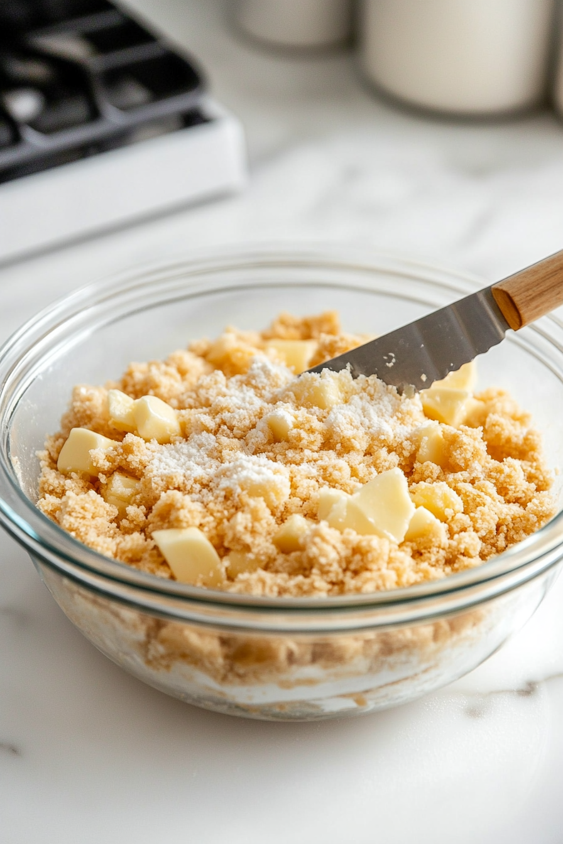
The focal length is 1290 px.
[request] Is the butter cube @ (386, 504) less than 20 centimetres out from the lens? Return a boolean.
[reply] False
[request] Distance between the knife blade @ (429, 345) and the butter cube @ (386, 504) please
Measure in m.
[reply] About 0.088 metres apart.
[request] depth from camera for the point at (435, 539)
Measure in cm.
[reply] Roughly 49.0 centimetres from the viewpoint.
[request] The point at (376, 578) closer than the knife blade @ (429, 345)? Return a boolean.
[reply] True
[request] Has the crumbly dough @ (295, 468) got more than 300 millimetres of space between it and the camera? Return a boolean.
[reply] True
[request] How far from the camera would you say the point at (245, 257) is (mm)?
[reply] 639 millimetres, roughly.
